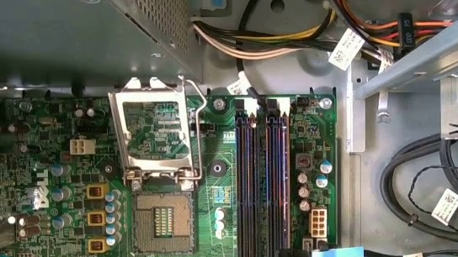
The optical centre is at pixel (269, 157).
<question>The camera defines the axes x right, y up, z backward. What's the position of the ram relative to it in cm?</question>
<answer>(0.7, -2.6, -22.2)</answer>
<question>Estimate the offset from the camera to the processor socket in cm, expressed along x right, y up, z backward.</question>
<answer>(-7.5, -4.4, -22.8)</answer>
